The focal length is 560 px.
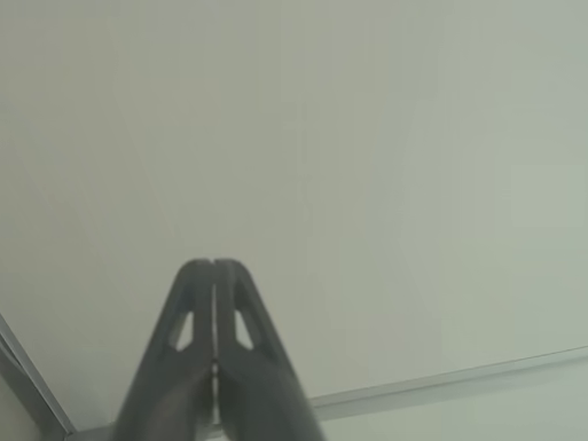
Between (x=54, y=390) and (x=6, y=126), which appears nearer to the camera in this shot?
(x=6, y=126)

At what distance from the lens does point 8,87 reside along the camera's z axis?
0.59 metres

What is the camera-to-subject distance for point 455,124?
674 mm

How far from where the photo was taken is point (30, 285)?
772 mm

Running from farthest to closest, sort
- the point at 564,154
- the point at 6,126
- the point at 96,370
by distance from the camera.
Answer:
the point at 96,370
the point at 564,154
the point at 6,126

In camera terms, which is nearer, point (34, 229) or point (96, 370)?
point (34, 229)

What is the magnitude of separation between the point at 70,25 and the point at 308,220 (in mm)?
379

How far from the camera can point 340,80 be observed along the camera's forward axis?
0.63 metres

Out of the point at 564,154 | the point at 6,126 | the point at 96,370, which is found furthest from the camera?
the point at 96,370

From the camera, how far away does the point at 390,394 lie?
39.26 inches

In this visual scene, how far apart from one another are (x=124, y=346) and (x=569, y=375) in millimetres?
707

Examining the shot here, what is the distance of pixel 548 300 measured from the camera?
869 mm

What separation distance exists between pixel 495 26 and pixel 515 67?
0.06 meters

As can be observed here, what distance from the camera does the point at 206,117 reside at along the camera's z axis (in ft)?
2.10

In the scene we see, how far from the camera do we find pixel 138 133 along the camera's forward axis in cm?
64.4

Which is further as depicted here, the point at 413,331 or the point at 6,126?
the point at 413,331

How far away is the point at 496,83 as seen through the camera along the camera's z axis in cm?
64.4

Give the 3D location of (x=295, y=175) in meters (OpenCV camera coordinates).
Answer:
(-0.001, -0.056, 0.701)

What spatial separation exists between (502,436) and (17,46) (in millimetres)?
1018

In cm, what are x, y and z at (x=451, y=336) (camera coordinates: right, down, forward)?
(23.8, 17.8, 90.9)

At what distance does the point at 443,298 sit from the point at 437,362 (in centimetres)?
14.6

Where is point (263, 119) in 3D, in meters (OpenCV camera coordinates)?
(-0.038, -0.118, 0.648)

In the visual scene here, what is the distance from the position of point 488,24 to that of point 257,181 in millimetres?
310
